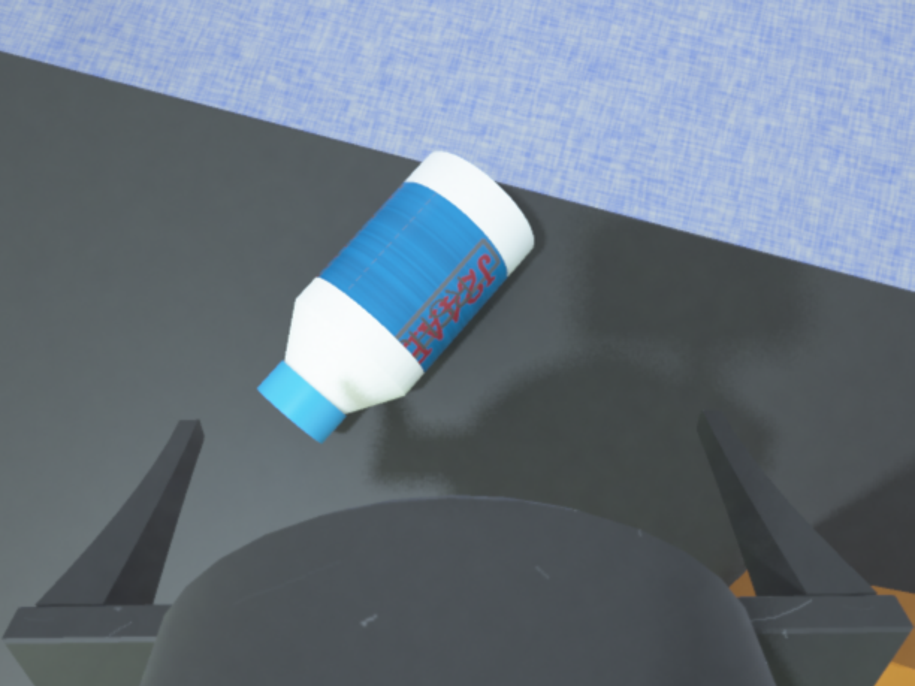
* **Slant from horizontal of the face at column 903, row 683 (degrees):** 90
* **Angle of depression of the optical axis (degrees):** 77
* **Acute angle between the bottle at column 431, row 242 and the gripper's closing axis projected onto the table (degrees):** 49
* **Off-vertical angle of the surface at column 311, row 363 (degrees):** 57
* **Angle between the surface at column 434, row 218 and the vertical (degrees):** 86
